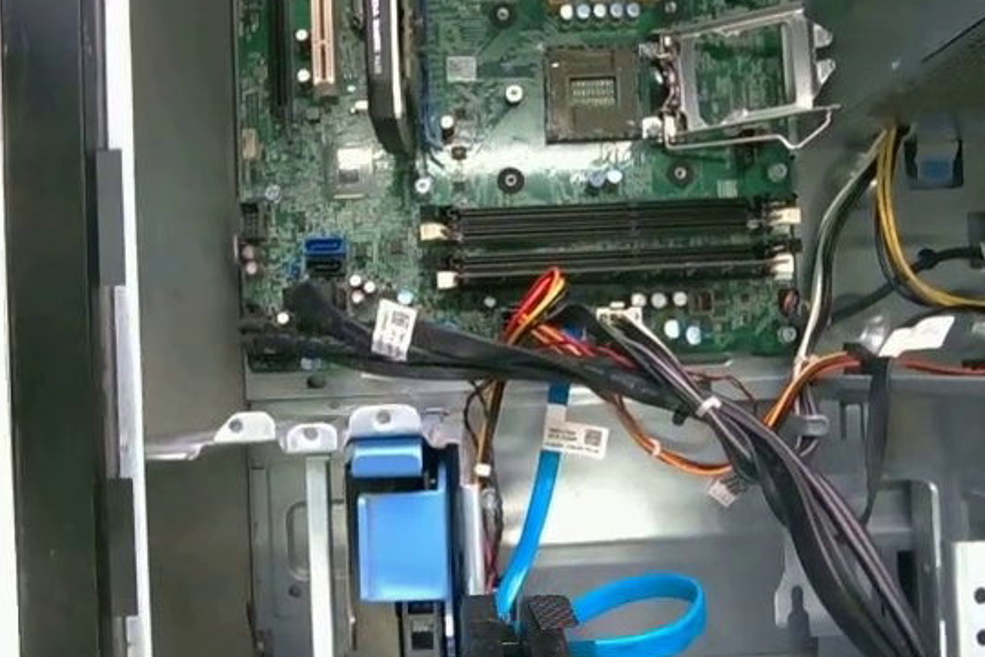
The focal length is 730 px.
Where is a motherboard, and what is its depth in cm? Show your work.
Location: (456, 80)
Edge pixels: (239, 132), (752, 132)
Span in pixels = 752 - 239 = 513 px
Physical span ≈ 22.5 cm
Distance = focal length * physical span / span in pixels = 730 * 22.5 / 513 = 32.0 cm
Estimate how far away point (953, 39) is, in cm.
22.3
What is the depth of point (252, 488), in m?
0.330
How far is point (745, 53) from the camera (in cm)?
31.8
